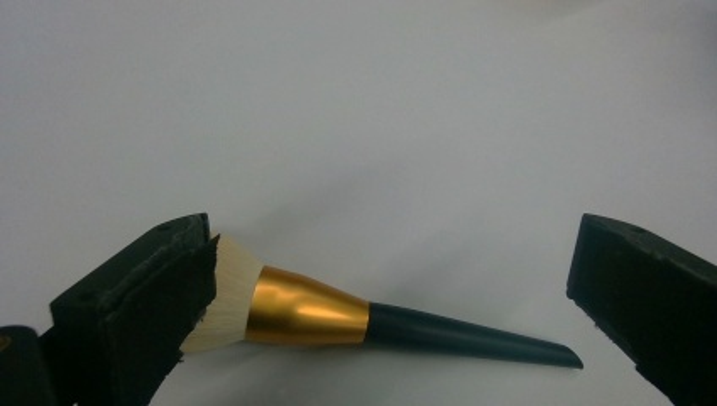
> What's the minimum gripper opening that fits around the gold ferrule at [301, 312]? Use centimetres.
2.5 cm
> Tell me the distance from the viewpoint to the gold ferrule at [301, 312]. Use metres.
0.147 m
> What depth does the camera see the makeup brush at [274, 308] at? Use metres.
0.145 m
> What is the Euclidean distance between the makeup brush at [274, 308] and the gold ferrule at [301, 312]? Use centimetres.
1.1 cm
